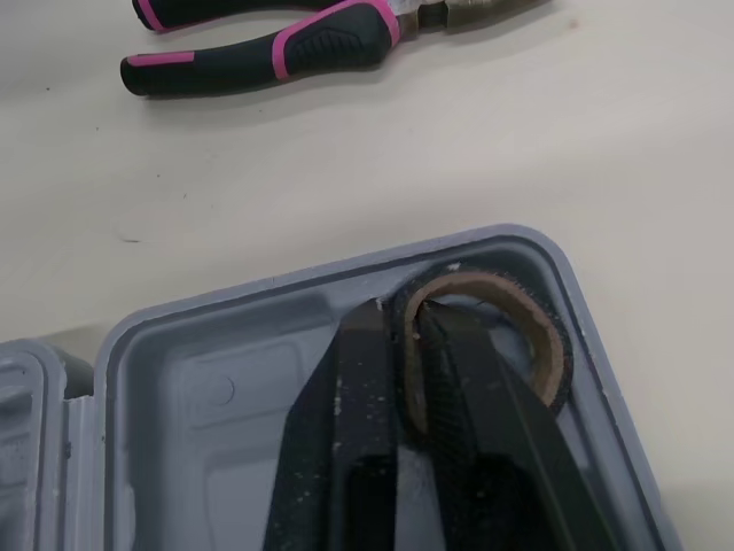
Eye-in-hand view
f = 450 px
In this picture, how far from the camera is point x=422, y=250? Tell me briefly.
10.5 cm.
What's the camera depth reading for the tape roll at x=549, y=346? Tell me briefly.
I'd estimate 9.5 cm.
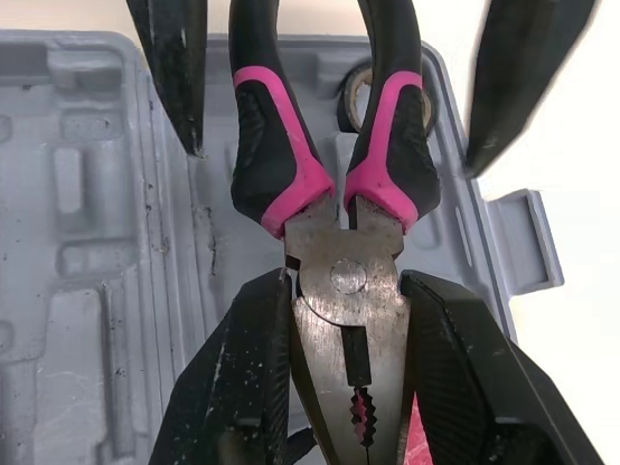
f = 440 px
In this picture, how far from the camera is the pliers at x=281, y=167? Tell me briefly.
9.5 cm.
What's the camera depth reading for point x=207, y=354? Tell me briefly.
I'd estimate 6.7 cm.
